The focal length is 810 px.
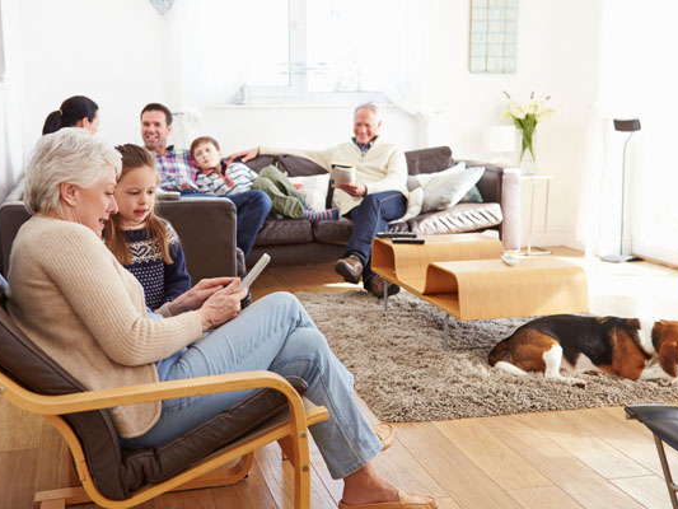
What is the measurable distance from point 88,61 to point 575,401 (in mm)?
4577

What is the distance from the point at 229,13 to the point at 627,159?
3397 millimetres

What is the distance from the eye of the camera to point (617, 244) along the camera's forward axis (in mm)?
6620

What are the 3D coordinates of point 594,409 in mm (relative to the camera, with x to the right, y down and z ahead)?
(998, 603, 3152)

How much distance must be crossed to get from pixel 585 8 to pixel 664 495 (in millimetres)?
5218

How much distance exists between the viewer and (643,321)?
338 cm

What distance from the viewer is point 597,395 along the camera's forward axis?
3.25 metres

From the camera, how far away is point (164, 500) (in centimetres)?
245

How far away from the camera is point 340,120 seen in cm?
682

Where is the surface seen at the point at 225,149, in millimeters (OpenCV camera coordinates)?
(-914, -847, 6535)

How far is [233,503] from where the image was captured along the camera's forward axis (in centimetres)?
242

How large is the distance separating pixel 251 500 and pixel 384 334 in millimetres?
1802

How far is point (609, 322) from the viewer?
341 cm

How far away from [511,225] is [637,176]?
1.38 metres

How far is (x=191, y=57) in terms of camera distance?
20.7 feet

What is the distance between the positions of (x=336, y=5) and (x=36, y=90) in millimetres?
2492

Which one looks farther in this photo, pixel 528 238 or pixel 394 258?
pixel 528 238

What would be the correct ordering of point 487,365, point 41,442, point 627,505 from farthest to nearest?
point 487,365
point 41,442
point 627,505

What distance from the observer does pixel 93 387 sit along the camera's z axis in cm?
185

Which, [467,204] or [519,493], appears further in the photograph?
[467,204]

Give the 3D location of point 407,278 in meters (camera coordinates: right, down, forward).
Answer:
(0.37, 0.13, 4.34)

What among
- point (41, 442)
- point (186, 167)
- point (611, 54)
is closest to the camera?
point (41, 442)
